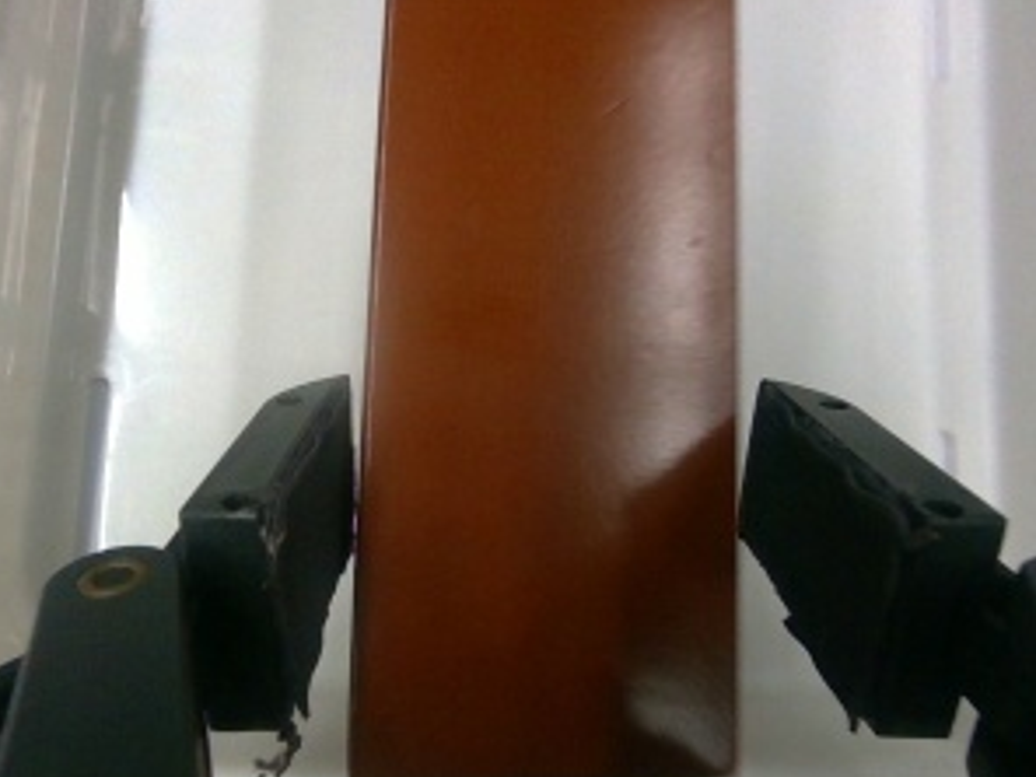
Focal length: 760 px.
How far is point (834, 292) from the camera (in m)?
0.163
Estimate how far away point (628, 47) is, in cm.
8.7
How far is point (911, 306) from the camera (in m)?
0.165
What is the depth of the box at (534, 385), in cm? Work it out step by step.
True size ≈ 4.3 cm
Edge pixels: (365, 385), (736, 385)
Size in the image = 736 − 365 = 371 px
Distance from the camera = focal length × true size / size in the image = 760 × 4.3 / 371 = 8.8 cm
